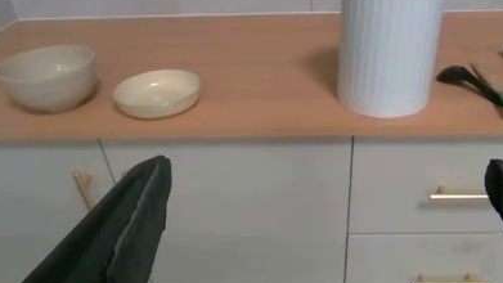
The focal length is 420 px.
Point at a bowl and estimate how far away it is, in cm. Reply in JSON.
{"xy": [143, 93], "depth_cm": 65.5}
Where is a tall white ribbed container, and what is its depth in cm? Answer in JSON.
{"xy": [393, 5], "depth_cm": 50.0}
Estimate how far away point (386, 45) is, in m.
0.529
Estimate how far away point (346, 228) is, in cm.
71.0
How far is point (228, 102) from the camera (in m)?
0.637
